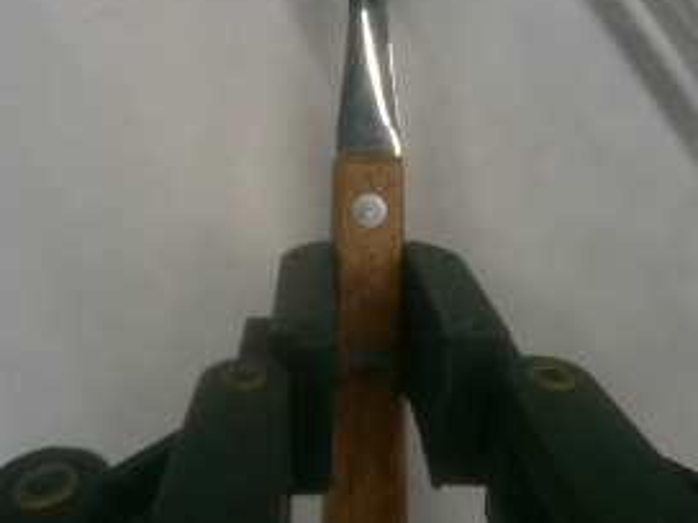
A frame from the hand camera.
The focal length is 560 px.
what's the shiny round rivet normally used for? Fastening the handle to the metal
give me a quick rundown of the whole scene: A dark gripper with two jaws is holding a utensil or tool by its brown wooden handle, with a shiny metal neck running out of the top of the frame. The background is a plain, pale grey surface. Some blurry grey streaks show in the top right corner.
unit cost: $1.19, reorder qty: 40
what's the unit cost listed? $1.19
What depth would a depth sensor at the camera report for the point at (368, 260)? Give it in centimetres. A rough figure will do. 9 centimetres
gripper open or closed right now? It's closed on the item between its jaws.
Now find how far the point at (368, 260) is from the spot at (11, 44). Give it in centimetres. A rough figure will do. 12 centimetres
